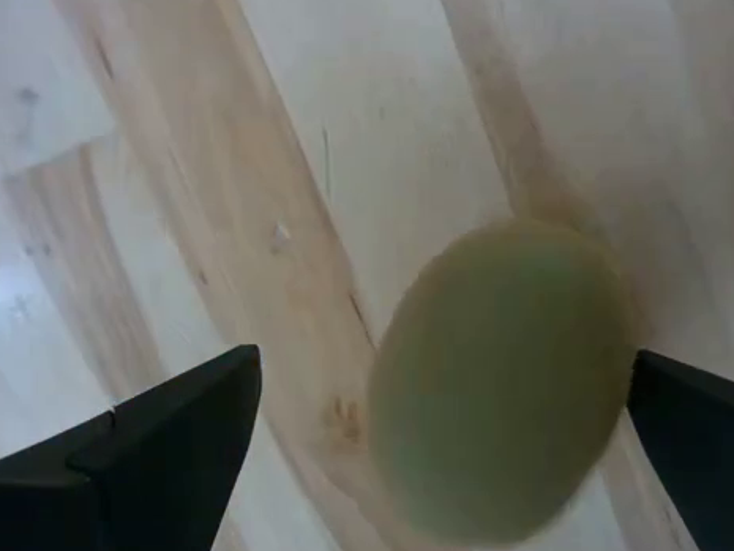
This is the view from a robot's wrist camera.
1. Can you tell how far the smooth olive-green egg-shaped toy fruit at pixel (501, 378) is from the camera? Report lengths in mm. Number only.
97
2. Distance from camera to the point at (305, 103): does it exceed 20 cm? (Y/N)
N
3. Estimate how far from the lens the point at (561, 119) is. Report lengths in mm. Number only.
118
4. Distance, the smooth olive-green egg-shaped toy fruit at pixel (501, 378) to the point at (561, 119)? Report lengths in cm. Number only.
6.3
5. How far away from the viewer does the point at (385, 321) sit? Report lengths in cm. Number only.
13.8
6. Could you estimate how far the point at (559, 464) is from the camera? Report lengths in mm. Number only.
98
